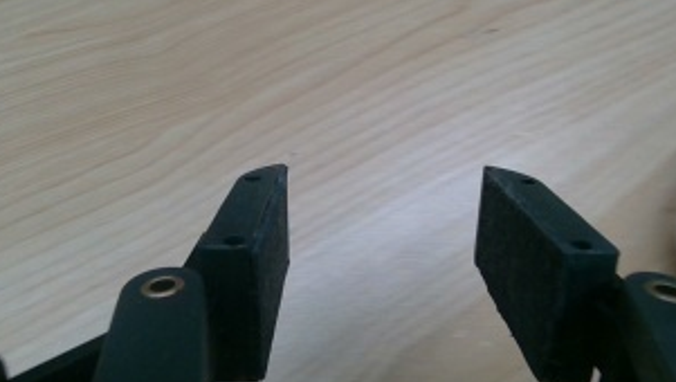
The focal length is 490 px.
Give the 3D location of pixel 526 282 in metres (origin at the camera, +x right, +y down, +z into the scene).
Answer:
(0.032, 0.016, 0.084)

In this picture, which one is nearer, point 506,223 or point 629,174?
point 506,223

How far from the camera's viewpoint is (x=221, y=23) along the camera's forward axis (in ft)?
0.76

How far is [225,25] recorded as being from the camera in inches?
9.14

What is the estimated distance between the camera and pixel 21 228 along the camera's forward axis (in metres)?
0.17

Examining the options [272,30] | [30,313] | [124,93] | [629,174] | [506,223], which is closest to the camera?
[506,223]

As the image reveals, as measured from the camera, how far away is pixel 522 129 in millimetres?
192

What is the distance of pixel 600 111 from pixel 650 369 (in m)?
0.17

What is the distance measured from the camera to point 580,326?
75 mm

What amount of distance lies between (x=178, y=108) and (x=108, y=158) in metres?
0.03

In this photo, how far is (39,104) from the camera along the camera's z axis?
0.670ft

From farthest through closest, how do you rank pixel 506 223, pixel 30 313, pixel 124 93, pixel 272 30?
pixel 272 30 → pixel 124 93 → pixel 30 313 → pixel 506 223

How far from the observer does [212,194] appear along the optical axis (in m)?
0.18

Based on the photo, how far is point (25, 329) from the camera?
150 millimetres

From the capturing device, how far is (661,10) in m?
0.23

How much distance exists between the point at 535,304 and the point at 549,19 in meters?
0.19

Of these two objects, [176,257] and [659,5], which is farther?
[659,5]

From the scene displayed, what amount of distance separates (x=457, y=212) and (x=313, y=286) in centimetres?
5.7

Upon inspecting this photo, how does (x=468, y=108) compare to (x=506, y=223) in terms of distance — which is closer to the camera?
(x=506, y=223)

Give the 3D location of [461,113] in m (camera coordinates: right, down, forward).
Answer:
(0.050, -0.032, 0.197)

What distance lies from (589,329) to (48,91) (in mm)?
221

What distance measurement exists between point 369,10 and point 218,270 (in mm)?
194

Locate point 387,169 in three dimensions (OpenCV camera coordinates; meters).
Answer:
(0.018, -0.008, 0.182)
